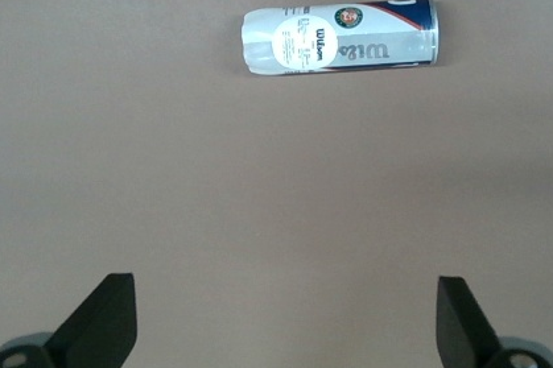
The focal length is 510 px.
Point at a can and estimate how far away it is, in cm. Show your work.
Pixel: (342, 37)
Opposite edges: (243, 44), (437, 30)
Size in pixels = √((437 - 243)² + (44 - 30)²) = 195 px
True size ≈ 20.8 cm
Depth = focal length × true size / size in pixels = 510 × 20.8 / 195 = 54.4 cm
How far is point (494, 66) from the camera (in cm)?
61.4
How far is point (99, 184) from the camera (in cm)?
65.7
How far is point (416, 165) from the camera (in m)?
0.634
